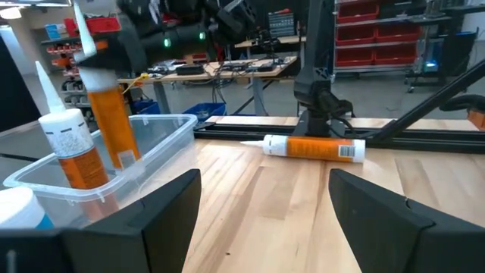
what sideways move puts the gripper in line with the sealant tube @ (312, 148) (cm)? right 13.7 cm
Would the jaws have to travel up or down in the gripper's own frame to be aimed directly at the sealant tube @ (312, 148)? down
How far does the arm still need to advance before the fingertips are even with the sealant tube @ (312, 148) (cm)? 39.9 cm
